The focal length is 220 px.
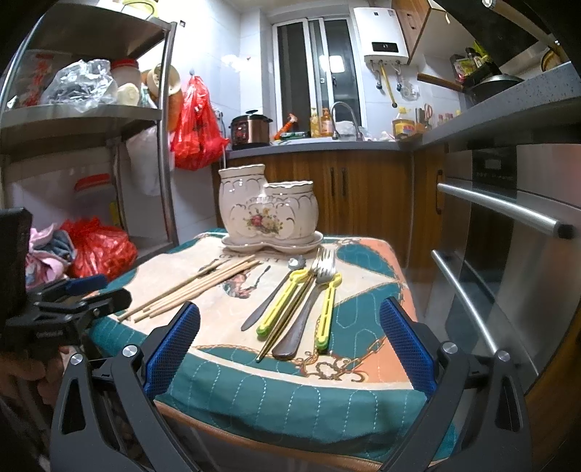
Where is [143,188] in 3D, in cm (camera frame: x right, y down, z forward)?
(-63.5, -22.1, 79.9)

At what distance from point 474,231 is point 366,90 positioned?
1548 millimetres

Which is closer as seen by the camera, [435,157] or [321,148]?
[435,157]

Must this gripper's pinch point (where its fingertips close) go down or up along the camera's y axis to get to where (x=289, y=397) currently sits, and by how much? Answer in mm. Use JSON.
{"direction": "down", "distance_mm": 72}

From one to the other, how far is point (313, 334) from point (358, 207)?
1.082 metres

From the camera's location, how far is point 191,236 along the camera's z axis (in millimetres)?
1253

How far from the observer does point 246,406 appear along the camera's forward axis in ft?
0.398

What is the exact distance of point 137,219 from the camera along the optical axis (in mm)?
848

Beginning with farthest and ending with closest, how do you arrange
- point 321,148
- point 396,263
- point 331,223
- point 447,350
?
point 331,223, point 321,148, point 396,263, point 447,350

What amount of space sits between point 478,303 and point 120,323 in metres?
0.612

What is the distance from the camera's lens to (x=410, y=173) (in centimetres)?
103.1

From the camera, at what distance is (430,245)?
0.759m

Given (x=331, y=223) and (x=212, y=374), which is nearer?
(x=212, y=374)

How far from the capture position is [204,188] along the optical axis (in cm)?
134.1

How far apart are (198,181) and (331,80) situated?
1439 millimetres

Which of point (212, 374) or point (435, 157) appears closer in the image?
point (212, 374)

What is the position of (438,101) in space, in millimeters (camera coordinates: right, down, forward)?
(1000, -937, 1052)

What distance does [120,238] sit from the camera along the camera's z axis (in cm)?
48.7

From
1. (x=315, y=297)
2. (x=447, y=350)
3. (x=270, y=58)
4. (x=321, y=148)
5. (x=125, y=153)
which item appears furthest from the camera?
(x=270, y=58)

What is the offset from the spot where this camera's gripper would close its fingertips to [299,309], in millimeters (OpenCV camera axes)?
(8, 37, 99)

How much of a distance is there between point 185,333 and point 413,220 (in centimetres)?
123.7

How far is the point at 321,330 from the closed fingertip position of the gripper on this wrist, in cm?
7.3

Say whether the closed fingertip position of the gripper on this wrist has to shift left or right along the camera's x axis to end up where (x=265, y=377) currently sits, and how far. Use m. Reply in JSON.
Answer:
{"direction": "left", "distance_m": 0.020}

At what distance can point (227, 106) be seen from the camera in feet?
4.727

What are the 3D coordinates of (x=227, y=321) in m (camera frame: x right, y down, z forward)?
(-0.065, 0.083, 0.213)

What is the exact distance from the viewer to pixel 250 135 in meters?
1.349

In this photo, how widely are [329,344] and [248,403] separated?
0.280ft
